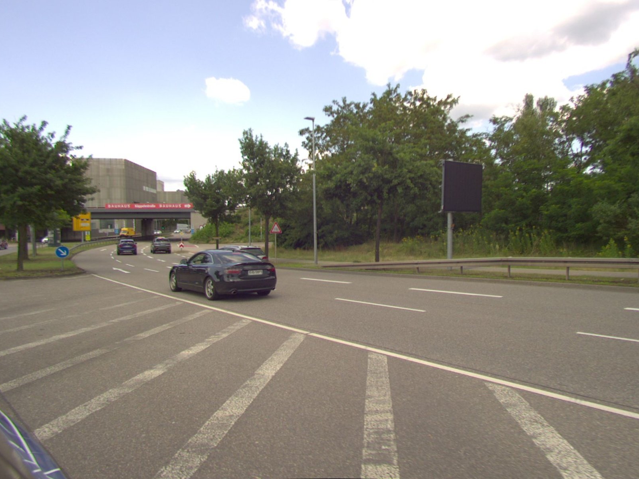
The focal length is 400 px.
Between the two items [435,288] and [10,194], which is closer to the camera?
[435,288]

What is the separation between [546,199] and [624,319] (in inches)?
677

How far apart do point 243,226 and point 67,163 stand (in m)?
57.6

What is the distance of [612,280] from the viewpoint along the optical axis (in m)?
12.7

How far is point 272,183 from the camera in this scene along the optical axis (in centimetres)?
2719

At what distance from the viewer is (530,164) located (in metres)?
22.9

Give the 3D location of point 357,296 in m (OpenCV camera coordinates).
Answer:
(1.10, 1.59, 11.49)

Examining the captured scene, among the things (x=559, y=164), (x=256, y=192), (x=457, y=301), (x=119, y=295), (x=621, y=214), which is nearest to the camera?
(x=457, y=301)

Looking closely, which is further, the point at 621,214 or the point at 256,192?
the point at 256,192

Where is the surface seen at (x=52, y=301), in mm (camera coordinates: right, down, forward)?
(-7205, 1628, 11118)

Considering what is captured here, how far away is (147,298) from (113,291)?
2588 mm

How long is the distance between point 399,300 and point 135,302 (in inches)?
272

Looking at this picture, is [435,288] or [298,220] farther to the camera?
[298,220]

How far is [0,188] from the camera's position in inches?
740

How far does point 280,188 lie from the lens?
87.3 feet

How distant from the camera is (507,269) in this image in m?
17.6

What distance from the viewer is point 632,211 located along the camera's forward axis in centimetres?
1831

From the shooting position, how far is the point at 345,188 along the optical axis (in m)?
21.6

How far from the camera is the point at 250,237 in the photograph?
247 feet

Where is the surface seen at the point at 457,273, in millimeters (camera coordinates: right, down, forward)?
(5856, 1387, 16633)

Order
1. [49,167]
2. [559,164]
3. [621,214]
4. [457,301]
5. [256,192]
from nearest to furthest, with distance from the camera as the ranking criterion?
[457,301], [621,214], [49,167], [559,164], [256,192]

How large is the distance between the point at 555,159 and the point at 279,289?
1993 centimetres

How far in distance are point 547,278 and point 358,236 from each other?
25451 millimetres
